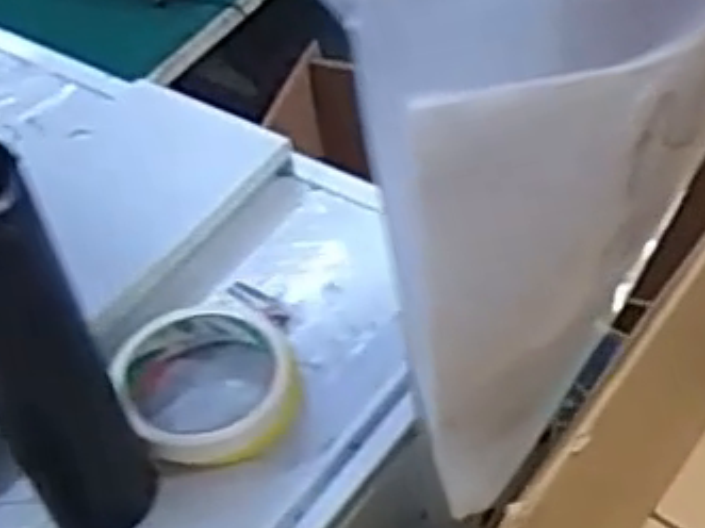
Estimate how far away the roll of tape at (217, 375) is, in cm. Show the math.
Edge pixels: (111, 383), (302, 383)
True size: about 9.8 cm
Size in the image = 302 - 111 = 191 px
Focal length: about 1240 px
Depth = focal length * true size / size in the image = 1240 * 9.8 / 191 = 63.6 cm
